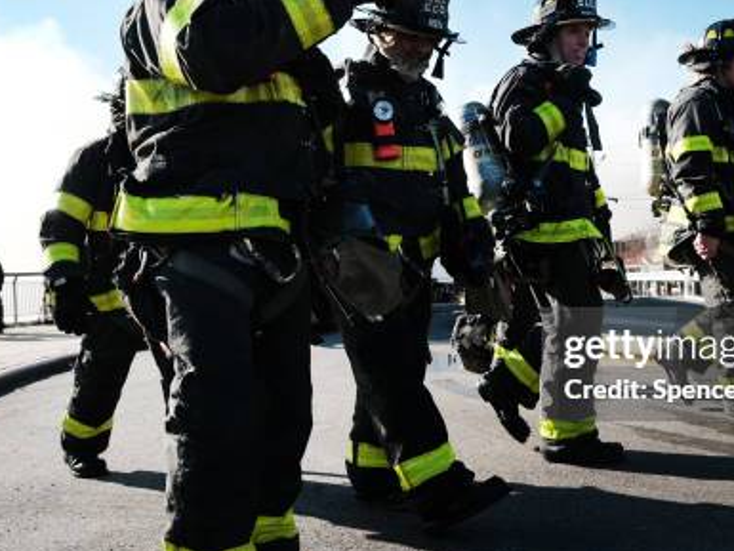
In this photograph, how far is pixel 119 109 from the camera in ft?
12.8

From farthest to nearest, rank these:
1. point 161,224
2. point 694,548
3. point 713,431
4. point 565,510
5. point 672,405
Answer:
point 672,405, point 713,431, point 565,510, point 694,548, point 161,224

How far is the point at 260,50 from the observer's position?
6.91 ft

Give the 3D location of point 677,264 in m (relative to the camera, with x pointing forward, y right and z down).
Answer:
(6.10, 2.24, -0.08)

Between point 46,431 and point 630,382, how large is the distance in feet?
14.0

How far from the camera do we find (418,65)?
371 centimetres

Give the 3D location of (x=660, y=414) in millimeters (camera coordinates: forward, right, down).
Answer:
(5650, 1943, 923)

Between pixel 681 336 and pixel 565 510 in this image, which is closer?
pixel 565 510

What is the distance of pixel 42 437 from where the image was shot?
18.3 ft

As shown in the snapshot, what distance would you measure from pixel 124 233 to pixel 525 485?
2.27 metres

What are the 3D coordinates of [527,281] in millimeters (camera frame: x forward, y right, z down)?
(4508, 842, 30)

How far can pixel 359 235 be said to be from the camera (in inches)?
114

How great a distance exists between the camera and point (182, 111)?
2.35m

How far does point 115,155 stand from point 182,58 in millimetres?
1591

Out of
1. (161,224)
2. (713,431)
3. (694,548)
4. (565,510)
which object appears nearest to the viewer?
(161,224)

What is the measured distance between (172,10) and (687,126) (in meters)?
3.98

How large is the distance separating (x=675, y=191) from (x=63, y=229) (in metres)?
3.79

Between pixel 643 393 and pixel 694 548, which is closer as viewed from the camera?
pixel 694 548

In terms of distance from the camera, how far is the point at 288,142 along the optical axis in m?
2.47

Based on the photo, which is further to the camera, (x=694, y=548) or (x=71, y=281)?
(x=71, y=281)

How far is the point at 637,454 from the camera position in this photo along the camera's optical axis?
4462 millimetres

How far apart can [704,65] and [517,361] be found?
2.61 m

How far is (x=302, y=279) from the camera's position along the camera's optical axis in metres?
2.72
